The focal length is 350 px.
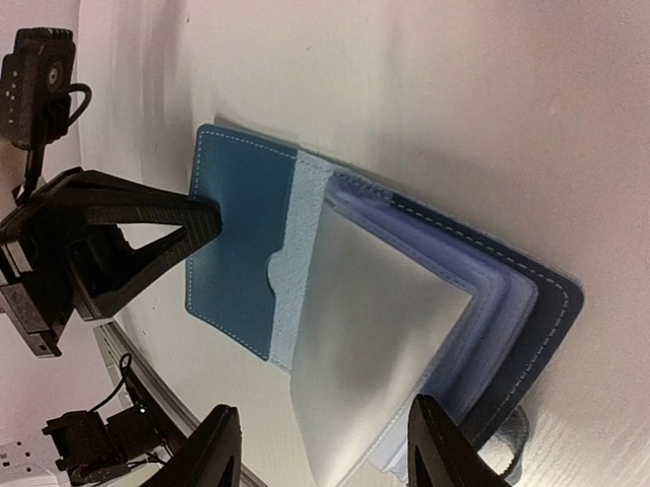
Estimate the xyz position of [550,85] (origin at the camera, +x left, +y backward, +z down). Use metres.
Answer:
(-0.054, -0.063, -0.037)

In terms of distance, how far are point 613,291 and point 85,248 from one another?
194mm

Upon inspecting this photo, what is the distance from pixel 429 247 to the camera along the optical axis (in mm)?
89

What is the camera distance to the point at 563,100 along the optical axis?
0.062 metres

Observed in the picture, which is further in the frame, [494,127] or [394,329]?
[394,329]

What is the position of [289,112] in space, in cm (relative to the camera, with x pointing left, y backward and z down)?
(1.0, -12.0, -4.8)

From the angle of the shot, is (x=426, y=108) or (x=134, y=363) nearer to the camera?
(x=426, y=108)

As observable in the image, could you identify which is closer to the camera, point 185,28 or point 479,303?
point 479,303

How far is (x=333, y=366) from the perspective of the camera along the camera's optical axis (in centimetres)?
12.4

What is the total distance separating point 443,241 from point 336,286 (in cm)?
4.2

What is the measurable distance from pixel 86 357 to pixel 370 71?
2.031ft

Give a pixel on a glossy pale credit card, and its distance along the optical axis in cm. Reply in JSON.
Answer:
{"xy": [376, 335], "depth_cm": 10.5}

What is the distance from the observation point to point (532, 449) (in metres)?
0.085

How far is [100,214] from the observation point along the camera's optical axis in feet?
0.426

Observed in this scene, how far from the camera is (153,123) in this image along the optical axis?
201mm

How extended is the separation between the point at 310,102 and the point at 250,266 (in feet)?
0.250

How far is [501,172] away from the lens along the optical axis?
3.06 inches

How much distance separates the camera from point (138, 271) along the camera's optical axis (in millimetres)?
152
